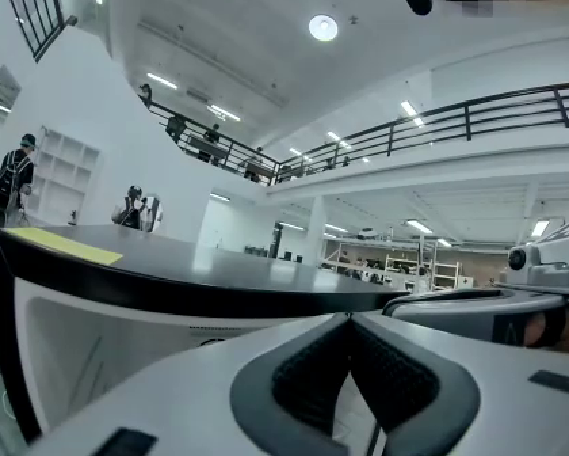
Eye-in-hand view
which is nearer, pixel <194, 103> or pixel <377, 135>
Answer in a sentence.

It looks like pixel <377, 135> is nearer.

dist pixel <377, 135> to pixel <207, 329>? No need to be exact. Tell me briefly.

Close to 387cm.

Let me check the distance from pixel <362, 193> to pixel <289, 33>. No need to be exact. Tell me briefly.

Close to 368cm.

i need the depth for pixel <289, 33>
No need to be exact. Answer in a sentence.

That's 326cm.

Let me know the depth of pixel <534, 201>. No need to be exact. Answer in a sentence.

It's about 152cm away.

